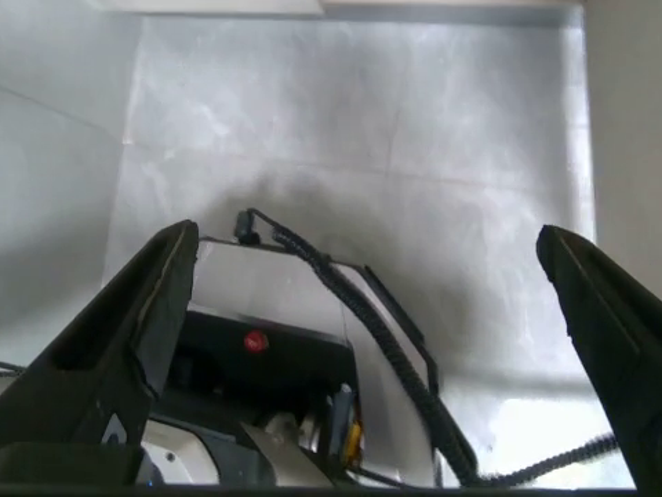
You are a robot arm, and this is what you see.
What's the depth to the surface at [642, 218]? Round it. That's 45cm.
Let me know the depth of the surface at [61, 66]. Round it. Its depth is about 80cm.
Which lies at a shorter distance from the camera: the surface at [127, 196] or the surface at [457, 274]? The closer one is the surface at [457, 274].
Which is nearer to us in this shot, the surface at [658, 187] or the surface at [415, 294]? Should be the surface at [658, 187].
